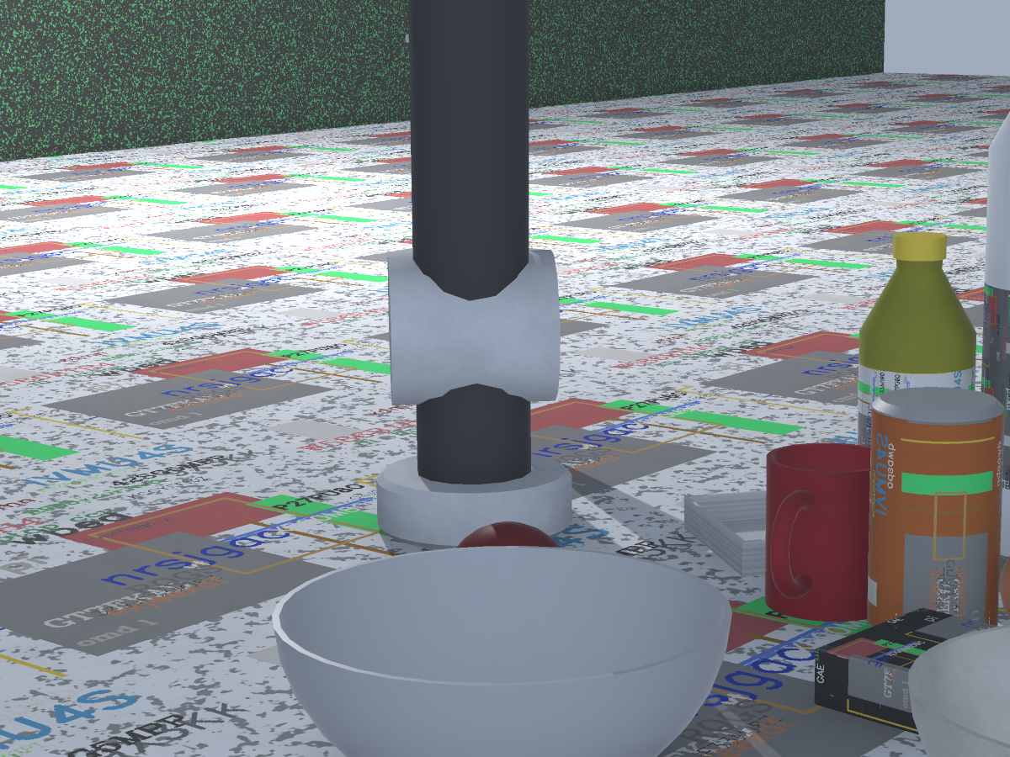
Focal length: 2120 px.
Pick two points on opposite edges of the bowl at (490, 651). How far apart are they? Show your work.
Physical size: about 18.1 cm
Endpoints: (279, 651), (725, 651)
Size in the image = 725 - 279 = 446 px
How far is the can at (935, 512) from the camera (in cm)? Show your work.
Physical size: about 11.4 cm
Endpoints: (933, 609), (938, 386)
Size in the image = sqrt((938 - 933)^2 + (609 - 386)^2) = 223 px
Distance = focal length * physical size / size in the image = 2120 * 11.4 / 223 = 108.4 cm
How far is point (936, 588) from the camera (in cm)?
105.9
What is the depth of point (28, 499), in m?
1.39
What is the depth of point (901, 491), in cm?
105.7
